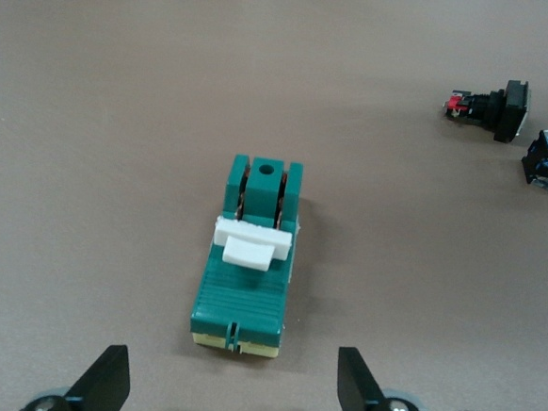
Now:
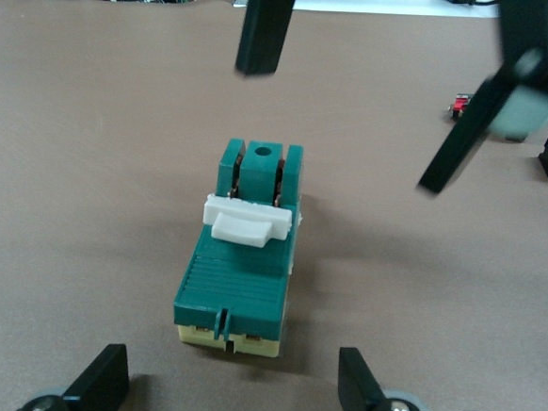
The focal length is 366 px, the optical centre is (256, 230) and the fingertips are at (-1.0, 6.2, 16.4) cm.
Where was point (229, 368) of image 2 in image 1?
[235, 366]
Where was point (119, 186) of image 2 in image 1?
[128, 186]
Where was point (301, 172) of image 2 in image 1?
[301, 190]
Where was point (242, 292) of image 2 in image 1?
[248, 307]
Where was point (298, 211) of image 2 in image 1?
[296, 225]
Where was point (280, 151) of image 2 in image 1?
[281, 169]
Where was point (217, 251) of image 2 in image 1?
[225, 267]
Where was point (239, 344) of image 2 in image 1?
[245, 347]
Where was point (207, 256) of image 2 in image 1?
[217, 273]
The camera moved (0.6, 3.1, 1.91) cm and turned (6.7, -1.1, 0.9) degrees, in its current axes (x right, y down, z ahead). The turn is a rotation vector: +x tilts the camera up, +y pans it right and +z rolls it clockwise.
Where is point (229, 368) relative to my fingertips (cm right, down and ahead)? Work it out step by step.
Match in image 1: (235, 366)
Lens distortion: small
Corrected for the turn = (235, 366) rotated by (-6.7, 1.1, -0.9) degrees = (244, 417)
Parallax in y = 417 - 368 = 49 px
Pixels from centre = 417 - 230 = 187 px
Depth = (focal length × move down - pixels from centre × move ahead) / parallax = (366 × 3.1 - 187 × 1.91) / 49 = (1134.6 - 357.17) / 49 = 777.43 / 49 = 15.9 cm
Right of the camera = (x - centre x) × depth / focal length = (229 - 256) × 15.9 / 366 = -1.2 cm
Down from the camera = (y - centre y) × depth / focal length = (368 - 230) × 15.9 / 366 = 6.0 cm
From the fingertips = (right, down, depth) - fingertips = (-1.2, 6.0, 15.9) - (-1.0, 6.2, 16.4) = (-0.2, -0.2, -0.5) cm
Would the fingertips close on that exact spot? yes
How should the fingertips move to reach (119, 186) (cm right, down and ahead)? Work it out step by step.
Match in image 1: (128, 186)
Lens distortion: small
Corrected for the turn = (128, 186) rotated by (-6.7, 1.1, -0.9) degrees = (136, 231)
Parallax in y = 231 - 186 = 45 px
Pixels from centre = 231 - 230 = 1 px
Depth = (focal length × move down - pixels from centre × move ahead) / parallax = (366 × 3.1 - 1 × 1.91) / 45 = (1134.6 - 1.91) / 45 = 1132.69 / 45 = 25.2 cm
Right of the camera = (x - centre x) × depth / focal length = (119 - 256) × 25.2 / 366 = -9.4 cm
Down from the camera = (y - centre y) × depth / focal length = (186 - 230) × 25.2 / 366 = -3.0 cm
From the fingertips = (right, down, depth) - fingertips = (-9.4, -3.0, 25.2) - (-1.0, 6.2, 16.4) = (-8.4, -9.2, 8.8) cm
Would the fingertips close on that exact spot? no
